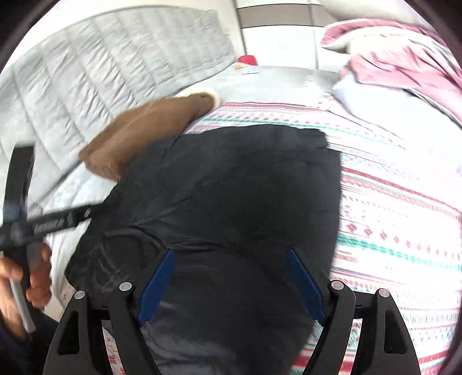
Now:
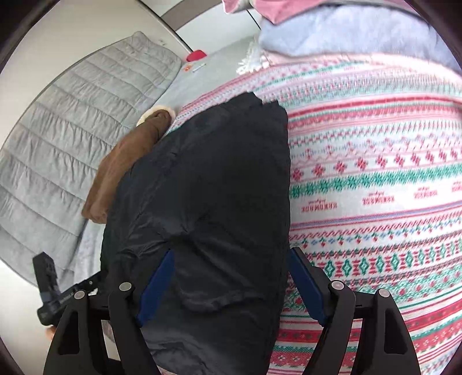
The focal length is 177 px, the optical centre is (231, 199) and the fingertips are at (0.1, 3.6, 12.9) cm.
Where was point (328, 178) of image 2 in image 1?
[357, 236]
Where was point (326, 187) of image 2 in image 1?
[354, 244]
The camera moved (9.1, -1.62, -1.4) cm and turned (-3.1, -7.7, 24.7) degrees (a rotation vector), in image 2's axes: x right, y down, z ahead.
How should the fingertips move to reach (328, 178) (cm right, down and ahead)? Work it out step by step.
Same point in image 1: (357, 236)
Lens distortion: too large to triangulate
Depth ≈ 19.1 cm
Right of the camera ≈ 11.7 cm
Down from the camera ≈ -2.6 cm
Offset = (right, down, depth) - fingertips = (11.7, -2.6, 19.1) - (0.1, 3.6, 12.9) = (11.6, -6.2, 6.2) cm
Would the fingertips close on that exact spot? no
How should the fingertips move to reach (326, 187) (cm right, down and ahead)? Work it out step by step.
Same point in image 1: (354, 244)
Lens distortion: too large to triangulate
Depth ≈ 18.8 cm
Right of the camera ≈ 11.2 cm
Down from the camera ≈ -1.4 cm
Offset = (right, down, depth) - fingertips = (11.2, -1.4, 18.8) - (0.1, 3.6, 12.9) = (11.1, -5.0, 5.9) cm
Would the fingertips close on that exact spot? no
